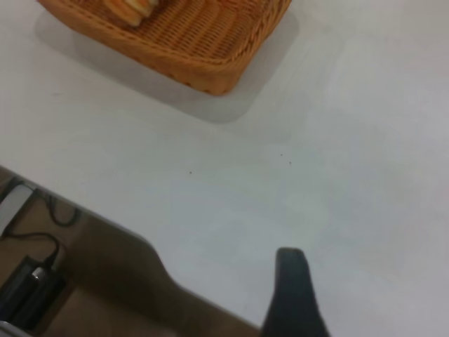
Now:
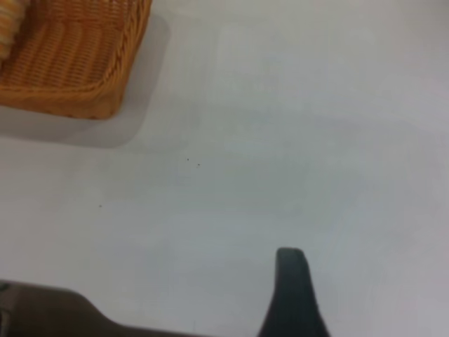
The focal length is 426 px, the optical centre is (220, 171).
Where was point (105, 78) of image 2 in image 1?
[234, 57]
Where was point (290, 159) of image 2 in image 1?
[384, 185]
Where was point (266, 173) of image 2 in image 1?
[355, 190]
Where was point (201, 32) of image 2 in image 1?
[329, 39]
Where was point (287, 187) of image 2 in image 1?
[372, 210]
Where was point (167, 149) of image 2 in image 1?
[265, 140]
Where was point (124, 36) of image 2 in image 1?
[261, 22]
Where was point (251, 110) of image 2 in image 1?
[357, 126]
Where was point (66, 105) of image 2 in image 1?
[190, 73]
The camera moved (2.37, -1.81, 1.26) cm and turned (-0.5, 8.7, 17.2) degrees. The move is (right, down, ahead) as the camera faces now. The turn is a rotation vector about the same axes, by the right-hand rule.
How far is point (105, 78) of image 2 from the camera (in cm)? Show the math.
In image 1: (234, 57)
Lens distortion: small
With the camera's turn undone = (234, 57) rotated by (0.5, -8.7, -17.2) degrees = (134, 62)
Shift in x = 134 − 105 = 29 px
Pixels from centre = 134 − 220 = -86 px
Depth = (focal length × move right − pixels from centre × move ahead) / shift = (426 × 2.37 − (-86) × 1.26) / 29 = (1009.62 − (-108.36)) / 29 = 1117.98 / 29 = 38.6 cm
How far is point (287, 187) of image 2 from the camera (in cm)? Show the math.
In image 1: (372, 210)
Lens distortion: small
With the camera's turn undone = (372, 210) rotated by (0.5, -8.7, -17.2) degrees = (307, 169)
Shift in x = 307 − 287 = 20 px
Pixels from centre = 307 − 220 = 87 px
Depth = (focal length × move right − pixels from centre × move ahead) / shift = (426 × 2.37 − 87 × 1.26) / 20 = (1009.62 − 109.62) / 20 = 900 / 20 = 45.0 cm
